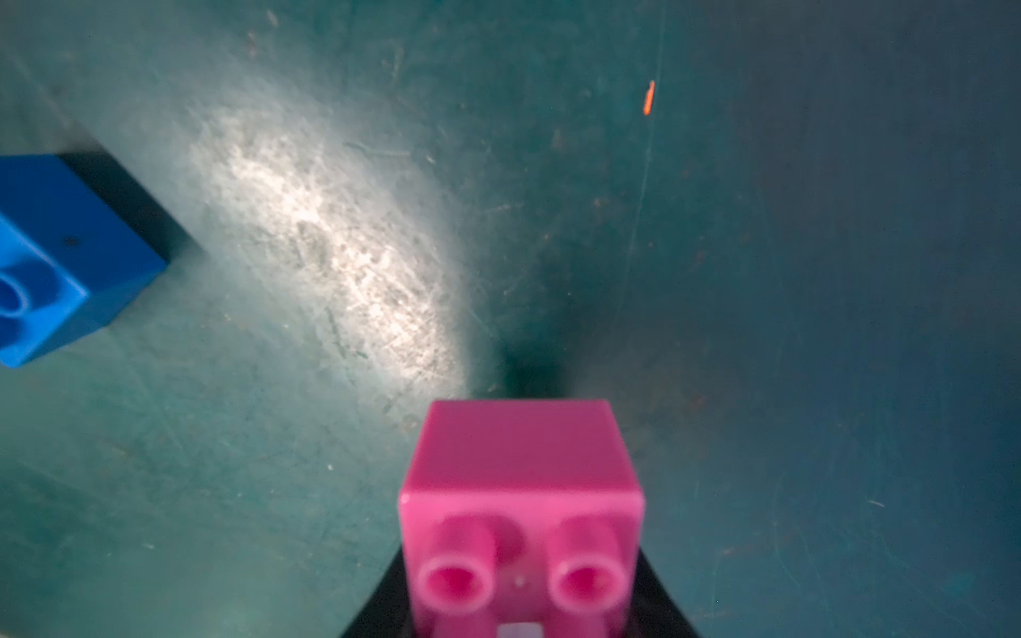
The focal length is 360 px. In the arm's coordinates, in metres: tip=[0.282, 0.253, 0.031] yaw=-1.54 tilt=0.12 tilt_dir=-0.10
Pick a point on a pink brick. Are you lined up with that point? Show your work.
Pink brick: at (522, 501)
Going straight down, the gripper lands at: (522, 452)
Error right in the image ≈ -0.003 m
Error up in the image ≈ 0.031 m (as if seen from straight overhead; perspective puts the point's pixel below the landing spot)
Image right, in the arm's axes = (cos(yaw), sin(yaw)) = (cos(-1.54), sin(-1.54)) = (0.031, -1.000)
Image up, in the arm's axes = (-sin(yaw), cos(yaw)) = (1.000, 0.031)
Move = error right · image right + error up · image up = -0.003 · (0.031, -1.000) + 0.031 · (1.000, 0.031) = (0.031, 0.004) m
New position = tip + move = (0.282, 0.253) + (0.031, 0.004) = (0.313, 0.257) m
Length of the move = √(0.031² + 0.004²) = 0.031 m
Lined up (within 0.02 m)? 0.031 ≥ 0.02, so no
